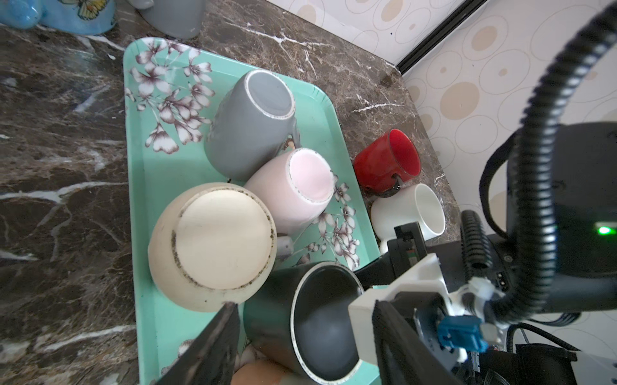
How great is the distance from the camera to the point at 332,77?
0.480m

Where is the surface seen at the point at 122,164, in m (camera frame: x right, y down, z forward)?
(-0.178, -0.025, 0.209)

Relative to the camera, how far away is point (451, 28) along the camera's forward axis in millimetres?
658

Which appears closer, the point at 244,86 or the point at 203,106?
the point at 244,86

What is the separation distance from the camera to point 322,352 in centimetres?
15.4

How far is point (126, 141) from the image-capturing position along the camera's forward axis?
0.217 meters

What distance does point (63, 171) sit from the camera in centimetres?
18.4

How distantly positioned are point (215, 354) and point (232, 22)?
437mm

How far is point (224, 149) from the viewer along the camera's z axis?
22.7cm

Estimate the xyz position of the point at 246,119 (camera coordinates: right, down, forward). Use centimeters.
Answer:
(-5.4, -6.2, 19.5)

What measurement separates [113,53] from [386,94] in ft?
1.912

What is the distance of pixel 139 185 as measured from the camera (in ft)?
0.665

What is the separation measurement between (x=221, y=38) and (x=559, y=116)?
1.297 feet

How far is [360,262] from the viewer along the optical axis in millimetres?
336

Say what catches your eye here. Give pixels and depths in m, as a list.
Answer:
- grey mug [246,132]: 0.204 m
- pink mug [301,187]: 0.184 m
- black mug [319,319]: 0.162 m
- cream mug [213,243]: 0.140 m

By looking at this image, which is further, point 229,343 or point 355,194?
point 355,194

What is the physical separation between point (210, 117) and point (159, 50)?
0.091 metres

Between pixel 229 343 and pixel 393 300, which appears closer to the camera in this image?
pixel 229 343
